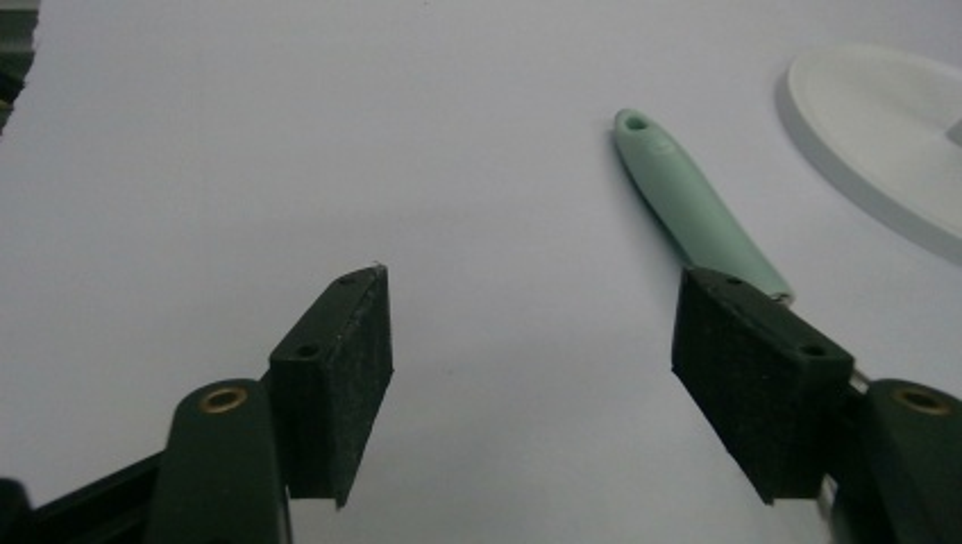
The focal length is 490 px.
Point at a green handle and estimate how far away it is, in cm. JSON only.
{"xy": [713, 241], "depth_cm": 18.0}
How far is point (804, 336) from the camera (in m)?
0.073
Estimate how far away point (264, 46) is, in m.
0.245
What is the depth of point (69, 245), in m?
0.161
